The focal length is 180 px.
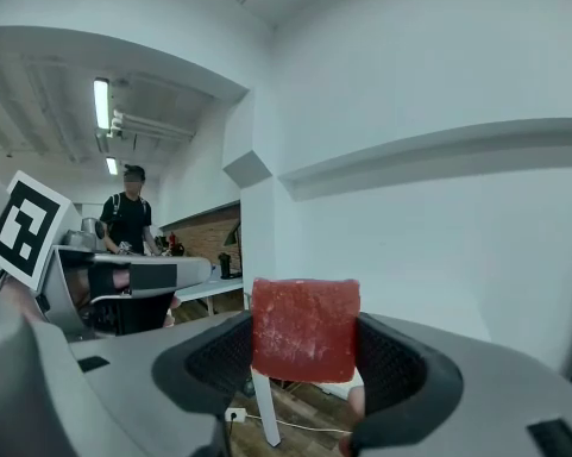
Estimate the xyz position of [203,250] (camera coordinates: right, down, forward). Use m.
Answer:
(-1.171, 0.314, 2.492)

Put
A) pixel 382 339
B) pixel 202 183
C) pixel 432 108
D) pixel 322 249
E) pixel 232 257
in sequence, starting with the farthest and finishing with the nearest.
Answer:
pixel 202 183
pixel 232 257
pixel 322 249
pixel 432 108
pixel 382 339

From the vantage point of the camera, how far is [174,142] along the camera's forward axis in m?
3.22

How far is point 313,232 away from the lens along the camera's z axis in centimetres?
111.1

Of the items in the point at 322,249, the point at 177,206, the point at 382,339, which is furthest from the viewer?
the point at 177,206

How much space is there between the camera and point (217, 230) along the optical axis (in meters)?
2.19

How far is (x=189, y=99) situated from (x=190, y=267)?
3.25 m

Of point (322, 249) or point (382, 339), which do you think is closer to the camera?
point (382, 339)

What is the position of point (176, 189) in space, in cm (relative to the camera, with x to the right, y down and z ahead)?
(-212.5, -72.4, 322.6)

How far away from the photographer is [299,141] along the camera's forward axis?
0.99m

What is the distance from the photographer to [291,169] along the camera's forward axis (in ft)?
3.37

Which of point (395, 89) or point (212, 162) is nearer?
point (395, 89)

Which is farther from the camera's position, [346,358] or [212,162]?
[212,162]

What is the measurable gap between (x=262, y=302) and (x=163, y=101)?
11.490 feet

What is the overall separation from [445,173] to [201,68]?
4.932ft

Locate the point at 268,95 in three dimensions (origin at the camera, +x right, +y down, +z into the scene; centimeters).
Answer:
(-14.8, -92.6, 109.3)

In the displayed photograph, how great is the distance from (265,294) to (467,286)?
0.90 meters

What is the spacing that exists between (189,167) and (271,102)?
2.13 m

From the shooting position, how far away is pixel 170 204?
11.784 feet

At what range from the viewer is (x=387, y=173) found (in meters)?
0.78

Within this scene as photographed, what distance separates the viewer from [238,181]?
4.347 ft

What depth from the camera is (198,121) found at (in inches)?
102.21

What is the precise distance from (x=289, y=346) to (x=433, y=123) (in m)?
0.84
